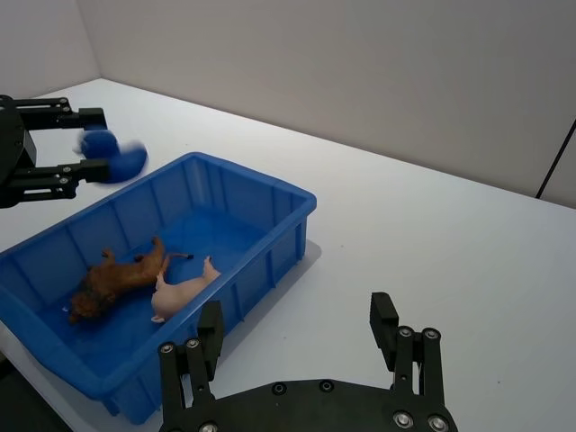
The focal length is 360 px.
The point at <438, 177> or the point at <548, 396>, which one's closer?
the point at <548, 396>
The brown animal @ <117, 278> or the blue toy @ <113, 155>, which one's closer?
the blue toy
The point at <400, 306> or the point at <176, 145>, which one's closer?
the point at <400, 306>
